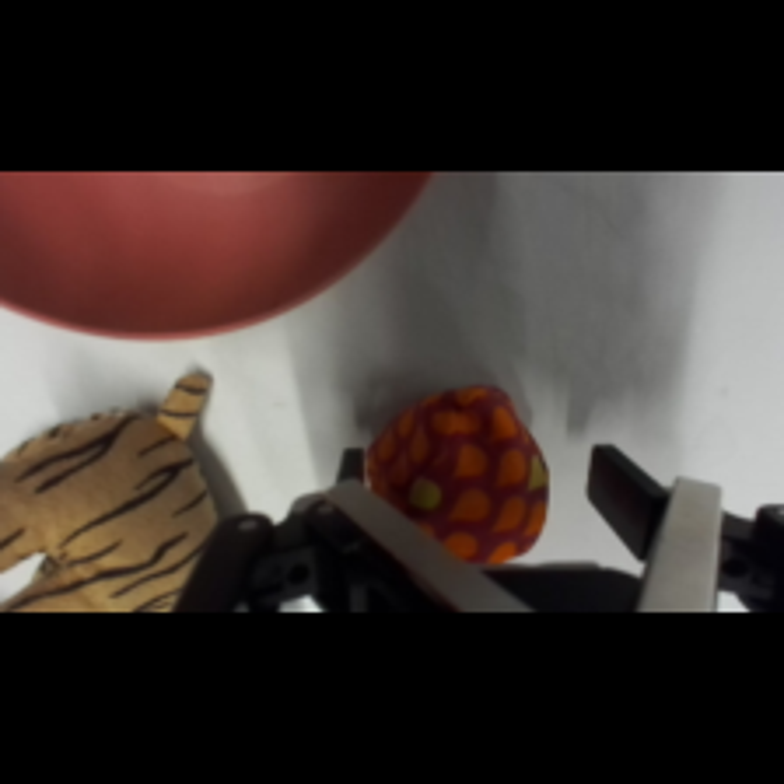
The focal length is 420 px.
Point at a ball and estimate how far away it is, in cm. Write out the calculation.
Pixel: (460, 474)
Opposite edges: (406, 409), (534, 538)
Apparent size = √((534 - 406)² + (538 - 409)²) = 182 px
Physical size ≈ 5.8 cm
Distance = focal length × physical size / apparent size = 420 × 5.8 / 182 = 13.4 cm
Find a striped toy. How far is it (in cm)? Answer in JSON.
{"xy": [96, 498], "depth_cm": 13.6}
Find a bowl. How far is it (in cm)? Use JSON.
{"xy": [194, 246], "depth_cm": 13.4}
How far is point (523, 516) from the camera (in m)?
0.134
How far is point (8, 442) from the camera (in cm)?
18.6
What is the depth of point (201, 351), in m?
0.169
